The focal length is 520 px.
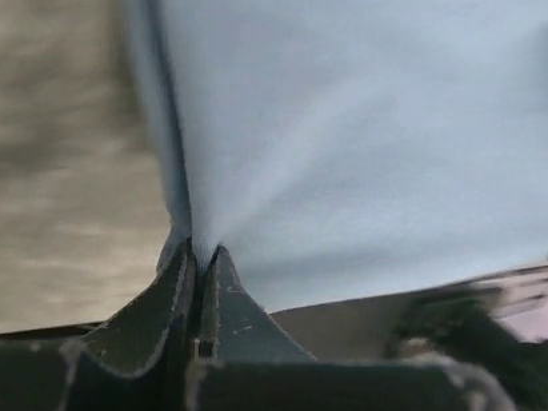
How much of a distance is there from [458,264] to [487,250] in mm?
24

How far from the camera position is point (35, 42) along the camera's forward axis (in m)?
0.160

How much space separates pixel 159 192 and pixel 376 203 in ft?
0.319

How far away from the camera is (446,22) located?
0.260 meters

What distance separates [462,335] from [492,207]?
26.1 cm

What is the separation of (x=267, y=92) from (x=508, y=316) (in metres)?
0.565

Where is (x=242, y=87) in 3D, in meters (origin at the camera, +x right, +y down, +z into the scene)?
(-0.012, -0.044, 0.194)

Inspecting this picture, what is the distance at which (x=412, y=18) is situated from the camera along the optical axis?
0.803 ft

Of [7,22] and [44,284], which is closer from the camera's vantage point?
[7,22]

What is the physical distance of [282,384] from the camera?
3.3 centimetres

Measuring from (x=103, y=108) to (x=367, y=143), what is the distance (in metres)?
0.116

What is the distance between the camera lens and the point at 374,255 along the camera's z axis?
23.8 centimetres

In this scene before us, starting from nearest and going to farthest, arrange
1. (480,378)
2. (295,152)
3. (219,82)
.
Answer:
(480,378) < (219,82) < (295,152)

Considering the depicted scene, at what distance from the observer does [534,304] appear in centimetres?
71.3

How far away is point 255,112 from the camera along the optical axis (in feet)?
0.649

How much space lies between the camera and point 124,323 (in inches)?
3.44

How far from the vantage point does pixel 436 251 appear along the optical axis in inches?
10.34

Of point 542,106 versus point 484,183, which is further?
point 542,106

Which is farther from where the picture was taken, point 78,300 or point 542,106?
point 542,106

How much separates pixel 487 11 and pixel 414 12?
5.9 cm

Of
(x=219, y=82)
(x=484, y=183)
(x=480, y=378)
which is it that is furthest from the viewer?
(x=484, y=183)

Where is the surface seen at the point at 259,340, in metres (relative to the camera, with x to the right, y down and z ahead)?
(-0.002, 0.021, 0.082)

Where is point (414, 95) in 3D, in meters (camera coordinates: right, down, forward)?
(0.066, -0.052, 0.253)
